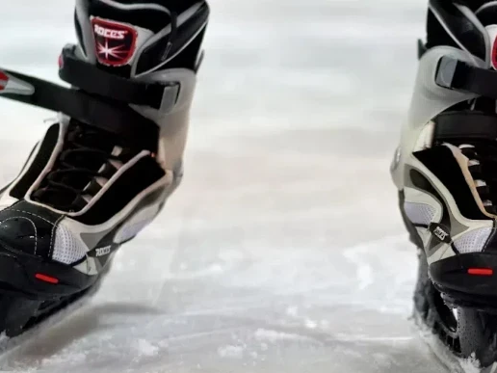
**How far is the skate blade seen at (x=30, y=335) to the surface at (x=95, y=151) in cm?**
15.7

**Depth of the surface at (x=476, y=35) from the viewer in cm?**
98.1

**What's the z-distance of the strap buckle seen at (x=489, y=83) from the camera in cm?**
97.9

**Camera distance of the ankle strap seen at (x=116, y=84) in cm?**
100.4

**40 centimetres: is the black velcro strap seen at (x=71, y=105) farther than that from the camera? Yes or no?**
Yes

